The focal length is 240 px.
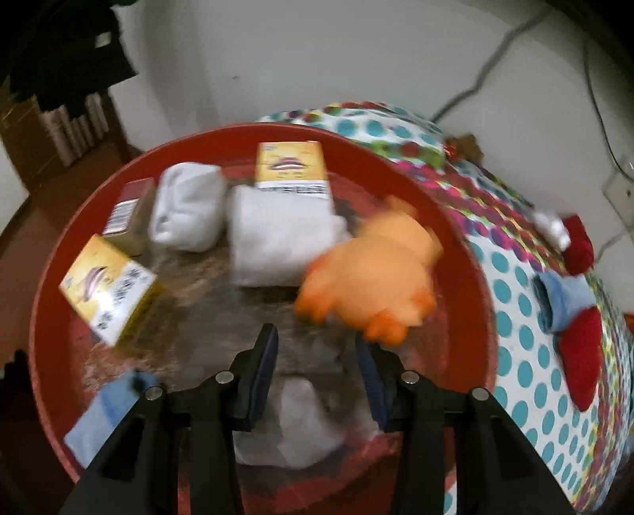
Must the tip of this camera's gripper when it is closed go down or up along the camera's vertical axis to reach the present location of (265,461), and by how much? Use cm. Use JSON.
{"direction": "down", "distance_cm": 3.6}

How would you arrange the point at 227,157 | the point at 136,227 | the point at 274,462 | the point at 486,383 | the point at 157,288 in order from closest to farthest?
the point at 274,462, the point at 486,383, the point at 157,288, the point at 136,227, the point at 227,157

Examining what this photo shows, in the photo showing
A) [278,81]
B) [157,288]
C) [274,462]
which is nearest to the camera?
[274,462]

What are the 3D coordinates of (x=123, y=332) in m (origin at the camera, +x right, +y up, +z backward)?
(-0.107, -0.035, -0.102)

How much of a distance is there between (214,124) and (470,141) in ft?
2.178

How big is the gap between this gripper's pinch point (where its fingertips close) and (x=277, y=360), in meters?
0.029

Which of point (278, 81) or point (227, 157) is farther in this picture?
point (278, 81)

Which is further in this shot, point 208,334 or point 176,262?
point 176,262

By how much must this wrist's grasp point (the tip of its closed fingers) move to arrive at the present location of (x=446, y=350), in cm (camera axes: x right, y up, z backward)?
(8.6, -1.8, -1.0)

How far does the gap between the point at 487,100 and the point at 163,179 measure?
0.394 metres

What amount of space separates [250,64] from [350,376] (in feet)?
1.922

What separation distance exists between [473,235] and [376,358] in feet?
0.624

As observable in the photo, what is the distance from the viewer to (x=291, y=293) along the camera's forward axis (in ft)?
0.513

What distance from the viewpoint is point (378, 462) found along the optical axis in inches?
4.11

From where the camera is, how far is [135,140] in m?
1.032

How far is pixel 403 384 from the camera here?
0.236ft

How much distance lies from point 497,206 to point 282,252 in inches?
11.07

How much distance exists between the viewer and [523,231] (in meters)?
0.225

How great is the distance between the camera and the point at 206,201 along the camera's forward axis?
0.472 ft

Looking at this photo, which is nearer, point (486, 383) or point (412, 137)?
point (486, 383)

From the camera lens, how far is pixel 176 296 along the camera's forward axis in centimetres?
14.7

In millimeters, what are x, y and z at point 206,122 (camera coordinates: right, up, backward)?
(-339, 455, -598)

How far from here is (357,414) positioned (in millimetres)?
121

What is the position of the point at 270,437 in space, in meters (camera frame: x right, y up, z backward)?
(-0.017, -0.062, -0.073)

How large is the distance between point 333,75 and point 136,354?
46.5 centimetres

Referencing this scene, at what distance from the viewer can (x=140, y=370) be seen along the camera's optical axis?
0.117 meters

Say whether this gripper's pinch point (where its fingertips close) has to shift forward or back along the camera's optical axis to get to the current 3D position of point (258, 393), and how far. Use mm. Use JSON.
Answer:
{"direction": "back", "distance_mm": 57}
